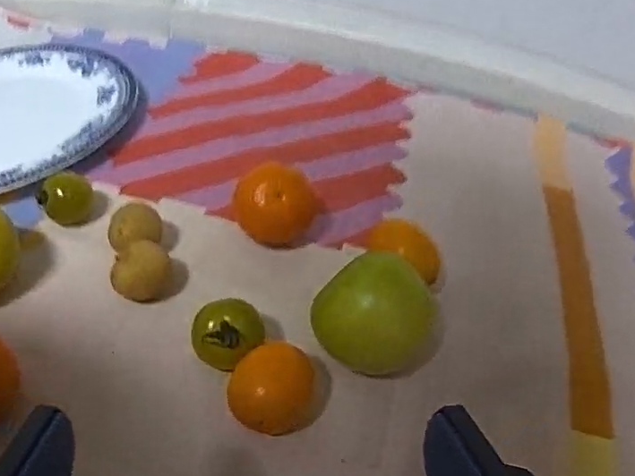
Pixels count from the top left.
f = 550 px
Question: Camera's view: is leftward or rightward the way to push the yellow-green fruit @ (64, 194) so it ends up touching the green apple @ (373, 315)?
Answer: rightward

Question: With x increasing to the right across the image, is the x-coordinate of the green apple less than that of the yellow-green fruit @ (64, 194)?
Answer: no

